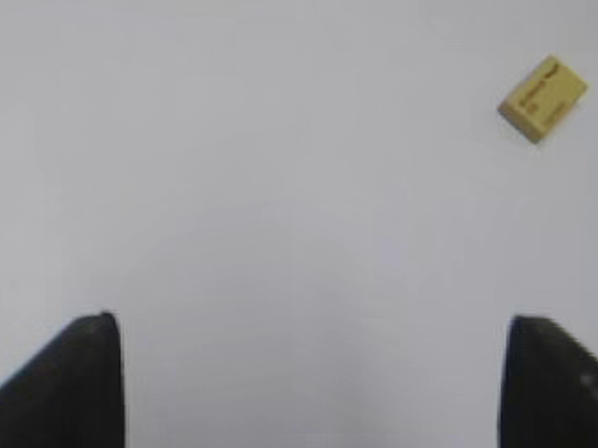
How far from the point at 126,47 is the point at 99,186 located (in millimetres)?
59

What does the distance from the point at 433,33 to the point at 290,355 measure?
0.492ft

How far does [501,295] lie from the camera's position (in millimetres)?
342

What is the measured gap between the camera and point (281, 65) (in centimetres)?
35.4

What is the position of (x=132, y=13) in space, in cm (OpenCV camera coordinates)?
(-6.7, -8.4, 34.9)

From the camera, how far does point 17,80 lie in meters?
0.33

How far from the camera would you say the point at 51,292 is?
12.26 inches

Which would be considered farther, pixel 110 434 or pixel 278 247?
pixel 278 247

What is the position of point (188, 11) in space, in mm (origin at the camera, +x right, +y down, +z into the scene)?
(-45, -86, 354)

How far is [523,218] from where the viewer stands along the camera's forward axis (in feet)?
1.16

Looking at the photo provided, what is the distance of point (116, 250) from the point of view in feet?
1.05

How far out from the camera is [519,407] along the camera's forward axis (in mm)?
114

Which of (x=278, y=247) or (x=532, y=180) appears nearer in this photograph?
(x=278, y=247)

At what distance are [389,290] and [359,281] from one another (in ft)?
0.04

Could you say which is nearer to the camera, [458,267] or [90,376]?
[90,376]

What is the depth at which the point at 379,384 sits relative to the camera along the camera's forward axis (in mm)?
324

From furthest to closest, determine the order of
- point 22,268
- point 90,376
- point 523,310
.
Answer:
point 523,310 → point 22,268 → point 90,376

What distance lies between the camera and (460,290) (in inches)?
13.38

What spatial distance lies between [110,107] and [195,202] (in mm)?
50

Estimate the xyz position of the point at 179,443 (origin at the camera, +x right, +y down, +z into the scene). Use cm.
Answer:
(-4.0, 7.3, 30.5)

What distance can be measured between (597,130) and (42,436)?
1.065 ft

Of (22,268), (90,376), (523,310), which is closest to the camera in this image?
(90,376)

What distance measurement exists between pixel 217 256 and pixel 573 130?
15.9cm
